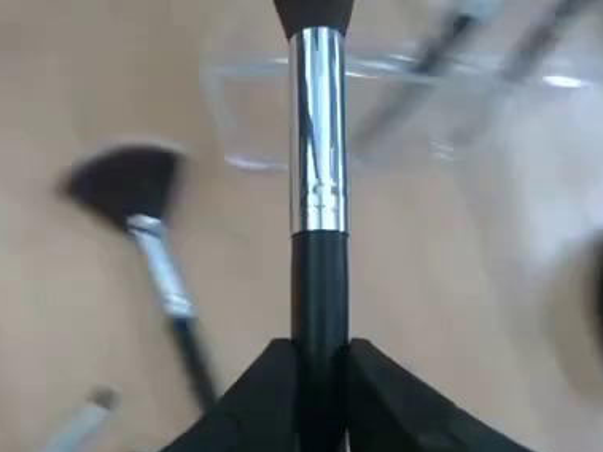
[INFO] fingertips to the makeup brush located at (121, 183): 7 centimeters to the left, then 2 centimeters up, then 11 centimeters forward
